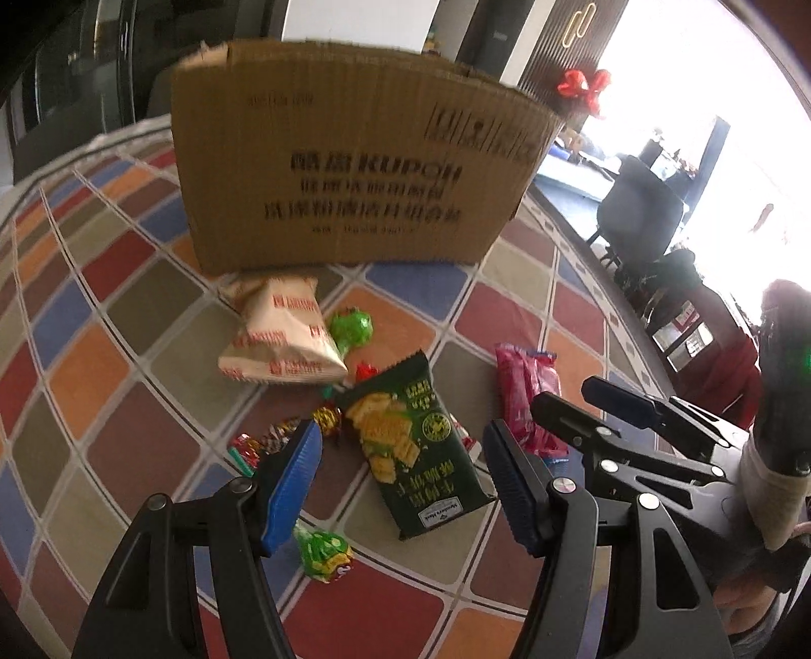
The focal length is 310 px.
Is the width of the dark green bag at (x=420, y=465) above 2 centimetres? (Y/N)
Y
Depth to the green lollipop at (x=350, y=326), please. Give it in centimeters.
17.5
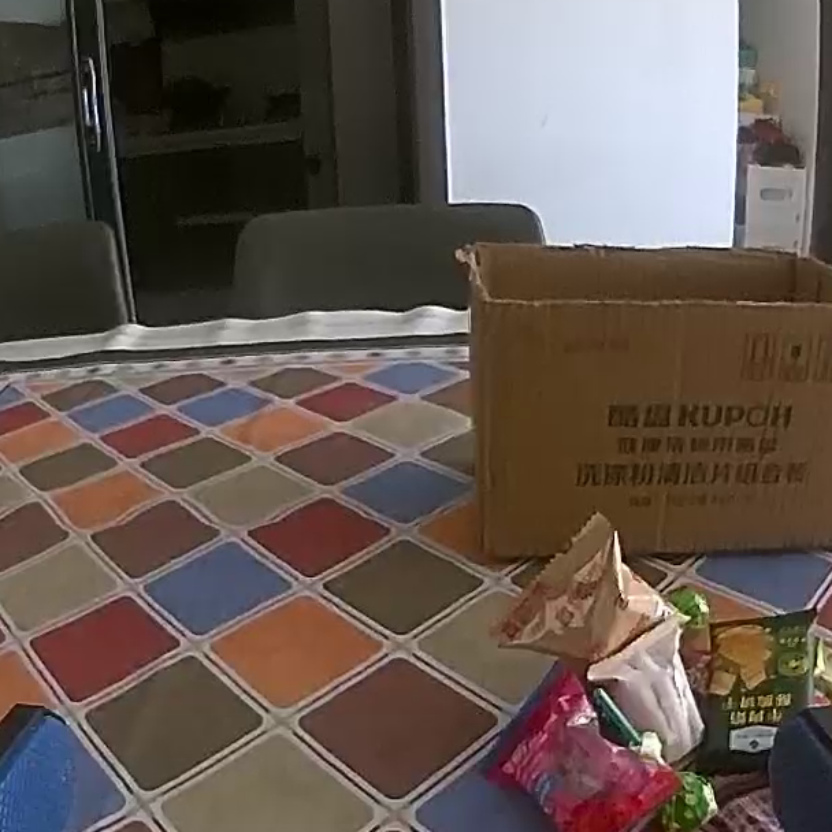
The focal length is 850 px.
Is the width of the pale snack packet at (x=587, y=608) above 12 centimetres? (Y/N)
N
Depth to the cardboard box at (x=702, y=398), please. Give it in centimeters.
41.9
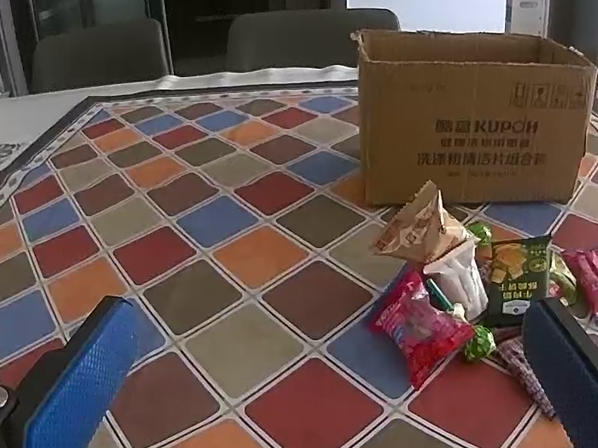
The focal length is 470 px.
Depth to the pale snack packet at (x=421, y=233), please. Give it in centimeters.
32.1
